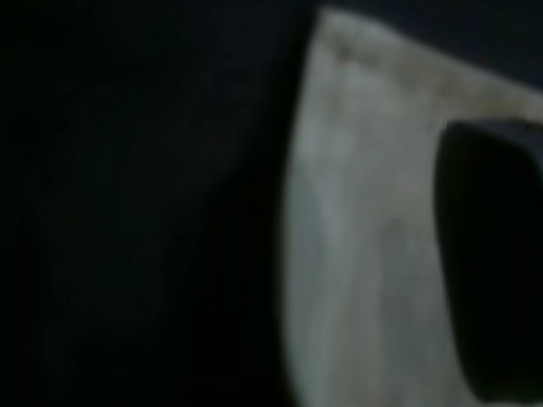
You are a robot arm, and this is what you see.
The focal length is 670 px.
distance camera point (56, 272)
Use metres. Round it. Approximately 0.15 metres.
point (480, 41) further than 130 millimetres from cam Yes
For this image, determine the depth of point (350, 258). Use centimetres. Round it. Close to 16 centimetres.
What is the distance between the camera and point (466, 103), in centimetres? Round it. 17 centimetres or so.
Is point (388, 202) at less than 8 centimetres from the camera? No
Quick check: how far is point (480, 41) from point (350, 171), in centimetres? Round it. ~5 centimetres
